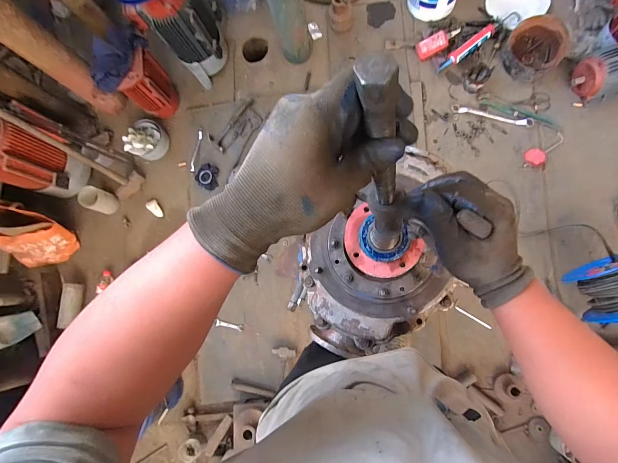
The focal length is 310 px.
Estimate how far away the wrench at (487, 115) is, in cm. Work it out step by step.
Opposite edges: (451, 108), (533, 124)
Real size across the line of sight ≈ 40.2 cm
Size in pixels = sqrt((533 - 451)^2 + (124 - 108)^2) = 84 px
Depth = focal length * real size / size in pixels = 310 * 40.2 / 84 = 148.4 cm
